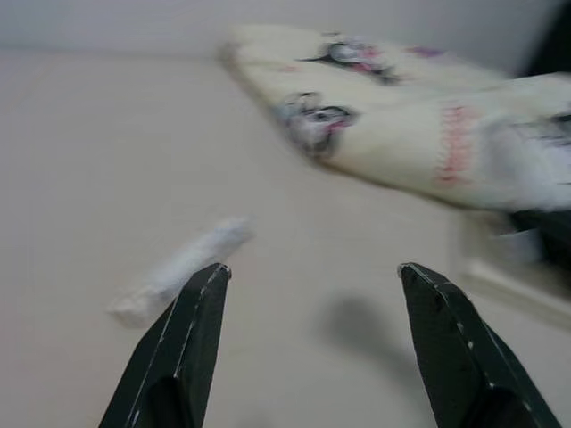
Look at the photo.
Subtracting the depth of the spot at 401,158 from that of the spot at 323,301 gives -15 cm.
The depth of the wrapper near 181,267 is 30 cm.
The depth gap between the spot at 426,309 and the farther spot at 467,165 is 35 cm.
